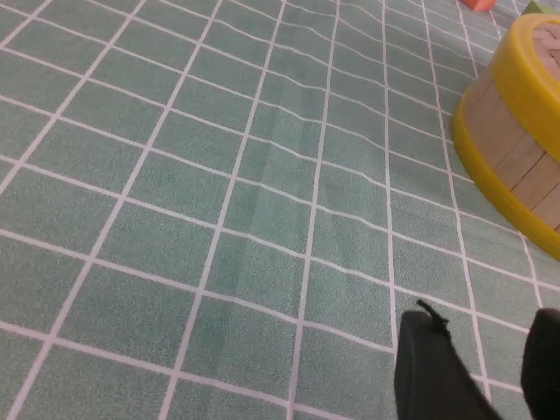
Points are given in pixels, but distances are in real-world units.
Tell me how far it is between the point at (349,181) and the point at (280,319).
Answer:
119 millimetres
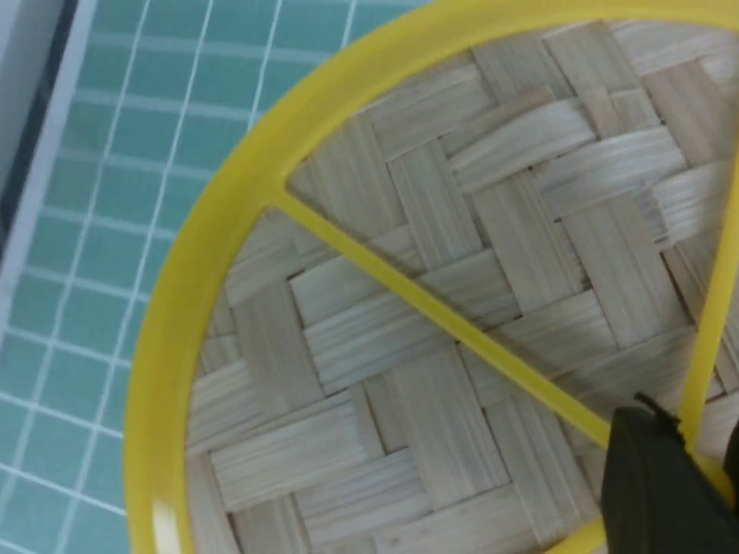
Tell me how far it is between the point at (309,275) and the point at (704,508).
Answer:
85 millimetres
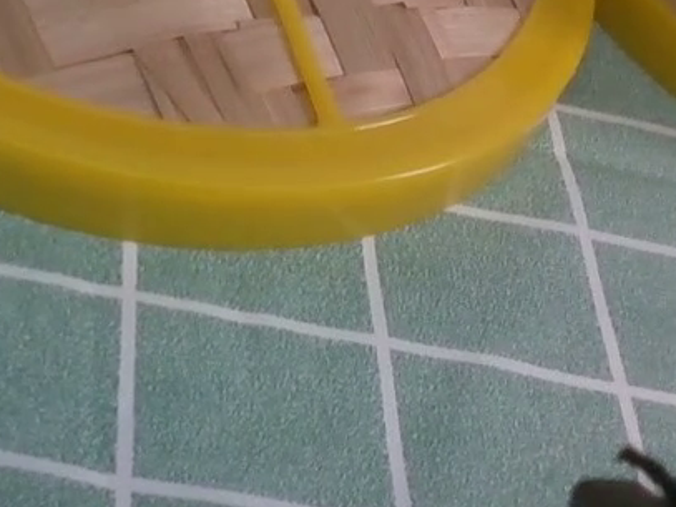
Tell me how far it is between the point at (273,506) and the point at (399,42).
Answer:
105 millimetres
